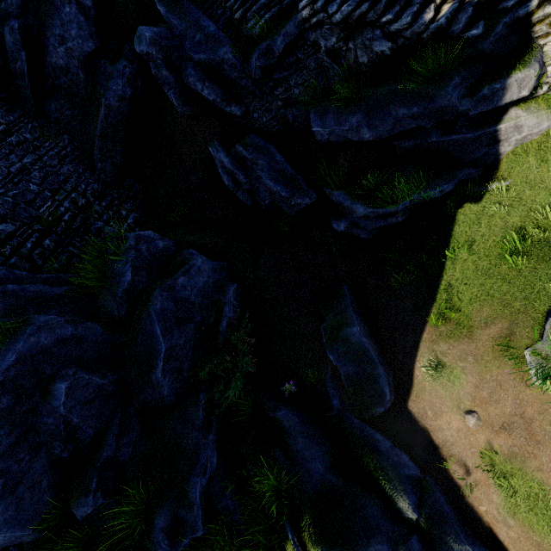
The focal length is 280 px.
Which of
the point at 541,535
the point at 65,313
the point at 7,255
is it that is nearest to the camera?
the point at 541,535

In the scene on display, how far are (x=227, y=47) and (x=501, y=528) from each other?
1384 centimetres

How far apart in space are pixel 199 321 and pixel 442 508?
6.82 meters

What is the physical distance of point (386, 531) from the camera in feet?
17.5

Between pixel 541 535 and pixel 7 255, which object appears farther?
pixel 7 255

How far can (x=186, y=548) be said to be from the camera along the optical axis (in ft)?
17.2

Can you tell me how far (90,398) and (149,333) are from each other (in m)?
1.71

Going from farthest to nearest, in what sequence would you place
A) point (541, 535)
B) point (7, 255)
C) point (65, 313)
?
1. point (7, 255)
2. point (65, 313)
3. point (541, 535)

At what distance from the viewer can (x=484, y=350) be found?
18.9 ft

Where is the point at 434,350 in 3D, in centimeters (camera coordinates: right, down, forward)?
(383, 182, 664)

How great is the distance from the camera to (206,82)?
30.6 ft

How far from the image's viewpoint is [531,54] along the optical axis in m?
5.14

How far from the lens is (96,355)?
6652mm

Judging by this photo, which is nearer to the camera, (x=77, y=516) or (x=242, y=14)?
(x=77, y=516)

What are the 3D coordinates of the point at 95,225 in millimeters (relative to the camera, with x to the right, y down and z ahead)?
(-7025, -1971, 10781)

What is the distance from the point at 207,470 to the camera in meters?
5.94

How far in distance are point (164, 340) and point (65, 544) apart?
4.05 m

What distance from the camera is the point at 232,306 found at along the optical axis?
26.4ft

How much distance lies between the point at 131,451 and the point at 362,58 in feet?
34.5

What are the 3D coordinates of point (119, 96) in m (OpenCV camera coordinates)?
(-6.23, -7.12, 10.98)

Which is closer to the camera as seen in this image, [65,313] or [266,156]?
[65,313]

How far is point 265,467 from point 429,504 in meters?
3.47

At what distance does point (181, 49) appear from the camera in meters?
9.23
